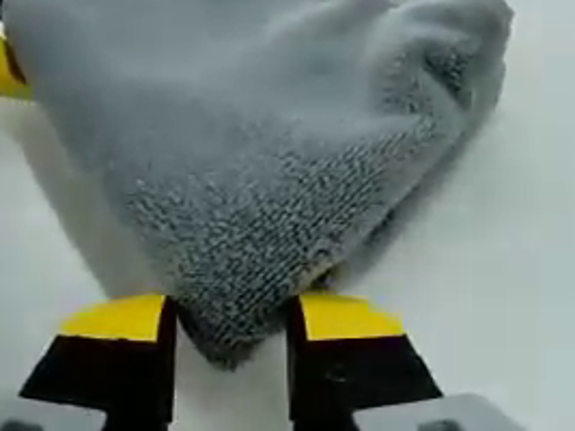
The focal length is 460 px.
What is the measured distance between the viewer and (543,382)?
0.137 m

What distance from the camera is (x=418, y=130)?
0.442 ft

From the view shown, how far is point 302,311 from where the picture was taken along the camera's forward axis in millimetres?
108

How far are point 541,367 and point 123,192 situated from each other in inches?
6.07

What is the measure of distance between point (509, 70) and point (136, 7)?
18.5 centimetres

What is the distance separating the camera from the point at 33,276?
167 mm

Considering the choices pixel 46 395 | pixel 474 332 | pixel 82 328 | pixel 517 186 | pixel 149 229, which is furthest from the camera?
pixel 517 186

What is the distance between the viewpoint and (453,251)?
0.545 ft

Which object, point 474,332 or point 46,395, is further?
point 474,332

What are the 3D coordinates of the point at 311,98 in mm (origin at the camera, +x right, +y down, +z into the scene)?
(8, -36, 140)

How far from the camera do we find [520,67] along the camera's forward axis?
21.0 cm

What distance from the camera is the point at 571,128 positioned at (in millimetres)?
189

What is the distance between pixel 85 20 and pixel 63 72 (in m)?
0.026

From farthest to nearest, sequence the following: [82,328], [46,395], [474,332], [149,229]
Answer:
[474,332]
[149,229]
[82,328]
[46,395]

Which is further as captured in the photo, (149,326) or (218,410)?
(218,410)

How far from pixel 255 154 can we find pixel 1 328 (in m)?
0.126

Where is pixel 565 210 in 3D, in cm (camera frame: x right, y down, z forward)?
(11.7, 0.6, 16.9)

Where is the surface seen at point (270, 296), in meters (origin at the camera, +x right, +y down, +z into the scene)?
(-0.004, 0.021, 0.116)

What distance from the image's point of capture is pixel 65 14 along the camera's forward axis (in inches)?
6.23

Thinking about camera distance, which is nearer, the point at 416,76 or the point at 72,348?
the point at 72,348

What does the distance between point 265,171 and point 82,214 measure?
0.328 feet

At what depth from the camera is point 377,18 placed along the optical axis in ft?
0.526

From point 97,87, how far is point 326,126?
0.264ft
